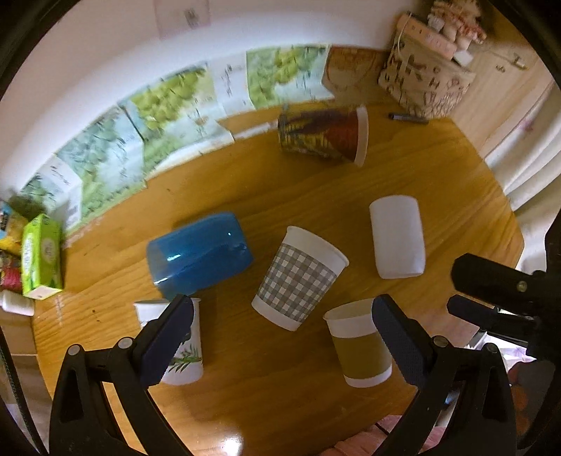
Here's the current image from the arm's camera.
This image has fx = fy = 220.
Query: For this image, determine the depth of the surface at <317, 91>.
Result: ~35.0 centimetres
Query: Locate a plain white cup and estimate the distance from the camera (centimeters). Answer 'n/a' if you can't see it.
Result: <397, 236>, 20.9 centimetres
Query: The dark marker pen at pixel <408, 118> and the surface at <296, 189>: which of them is farther from the lens? Answer 'n/a' if you can't see it.
Result: The dark marker pen at pixel <408, 118>
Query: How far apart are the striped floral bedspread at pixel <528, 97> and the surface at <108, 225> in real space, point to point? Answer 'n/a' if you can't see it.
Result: n/a
Query: Which is at a greater distance from the camera, the surface at <166, 160> or the leaf-print cup at pixel <184, 351>? Answer 'n/a' if you can't see it.
Result: The surface at <166, 160>
Query: How far are the surface at <260, 134> and the blue cup at pixel <200, 254> from each other? Answer 'n/a' if you can't see it.
Result: ~21.3 centimetres
